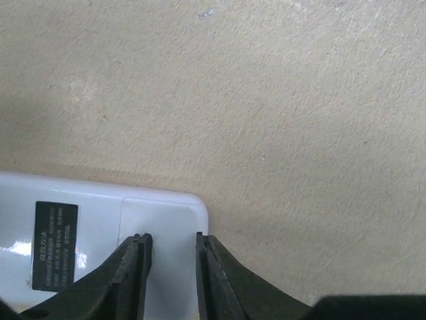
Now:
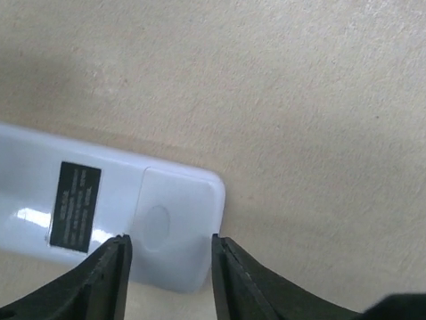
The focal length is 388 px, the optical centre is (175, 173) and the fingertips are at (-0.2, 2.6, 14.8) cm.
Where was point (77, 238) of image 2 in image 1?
[61, 279]
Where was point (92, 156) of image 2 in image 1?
[68, 193]
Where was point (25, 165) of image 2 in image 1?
out of view
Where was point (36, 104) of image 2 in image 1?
[13, 144]
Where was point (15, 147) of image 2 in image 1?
out of view
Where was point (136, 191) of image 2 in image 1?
[116, 223]
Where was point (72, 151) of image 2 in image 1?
[48, 190]
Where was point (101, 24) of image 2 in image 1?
[76, 60]
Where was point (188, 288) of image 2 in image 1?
[181, 318]
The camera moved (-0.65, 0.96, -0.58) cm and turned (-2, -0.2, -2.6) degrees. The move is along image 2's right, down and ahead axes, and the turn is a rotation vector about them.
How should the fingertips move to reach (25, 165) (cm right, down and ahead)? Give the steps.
In image 1: out of view, so can't triangulate
Estimated depth ≈ 15.8 cm
Right of the camera = (x - centre x) × depth / focal length = (25 - 175) × 15.8 / 388 = -6.1 cm
Down from the camera = (y - centre y) × depth / focal length = (165 - 173) × 15.8 / 388 = -0.3 cm
Offset = (right, down, depth) - fingertips = (-6.1, -0.3, 15.8) - (-0.2, 2.6, 14.8) = (-5.9, -2.9, 1.0) cm
Between the fingers? no
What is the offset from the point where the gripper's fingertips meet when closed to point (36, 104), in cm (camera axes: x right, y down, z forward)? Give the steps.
In image 1: (13, 144)
Lens distortion: small
Without the rotation = (13, 144) rotated by (2, 0.2, 2.6) degrees = (16, 123)
Shift in x = 16 - 36 = -20 px
Pixels from centre = 16 - 175 = -159 px
Depth = (focal length × move right - pixels from centre × move ahead) / shift = (388 × (-0.65) - (-159) × (-0.58)) / (-20) = (-252.2 - 92.22) / (-20) = -344.42 / (-20) = 17.2 cm
Right of the camera = (x - centre x) × depth / focal length = (36 - 175) × 17.2 / 388 = -6.2 cm
Down from the camera = (y - centre y) × depth / focal length = (104 - 173) × 17.2 / 388 = -3.1 cm
Offset = (right, down, depth) - fingertips = (-6.2, -3.1, 17.2) - (-0.2, 2.6, 14.8) = (-6.0, -5.7, 2.4) cm
Between the fingers? no
